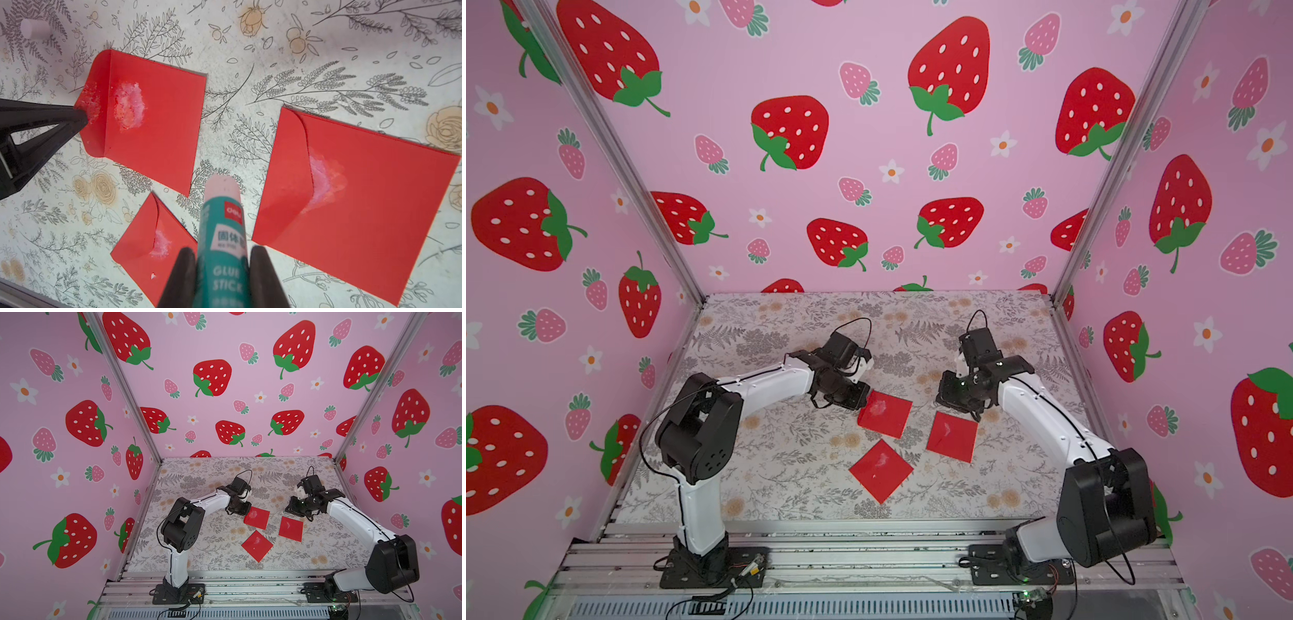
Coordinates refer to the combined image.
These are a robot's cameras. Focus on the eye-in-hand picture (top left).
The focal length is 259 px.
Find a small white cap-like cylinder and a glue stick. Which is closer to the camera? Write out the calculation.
Small white cap-like cylinder: pixel (34, 27), depth ≈ 28.1 cm
Glue stick: pixel (221, 226), depth ≈ 8.5 cm
Depths: 8.5 < 28.1
Closer to the camera: glue stick
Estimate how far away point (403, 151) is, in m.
0.165
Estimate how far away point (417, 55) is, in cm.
15.4
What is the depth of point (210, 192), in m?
0.101
